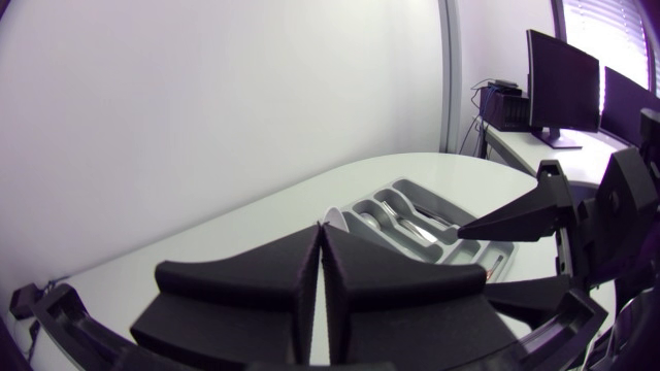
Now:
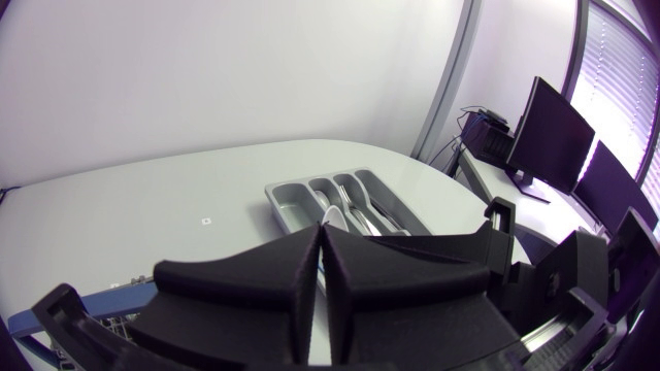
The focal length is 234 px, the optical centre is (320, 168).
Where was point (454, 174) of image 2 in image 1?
[485, 154]
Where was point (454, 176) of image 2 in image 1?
[486, 156]
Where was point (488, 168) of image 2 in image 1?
[515, 136]
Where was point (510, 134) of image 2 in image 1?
[524, 95]
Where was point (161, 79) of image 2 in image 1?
[184, 150]
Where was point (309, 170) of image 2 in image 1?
[349, 196]
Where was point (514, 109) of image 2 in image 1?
[519, 70]
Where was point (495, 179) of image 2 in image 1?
[525, 145]
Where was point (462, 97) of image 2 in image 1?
[468, 77]
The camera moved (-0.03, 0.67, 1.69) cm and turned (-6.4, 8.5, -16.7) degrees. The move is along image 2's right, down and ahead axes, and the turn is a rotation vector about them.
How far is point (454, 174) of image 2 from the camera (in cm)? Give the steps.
Same point in image 1: (485, 154)
Lens distortion: too large to triangulate
Estimated depth ≈ 129.6 cm
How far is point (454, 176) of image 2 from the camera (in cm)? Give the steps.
Same point in image 1: (486, 156)
Lens distortion: too large to triangulate
Estimated depth ≈ 130.6 cm
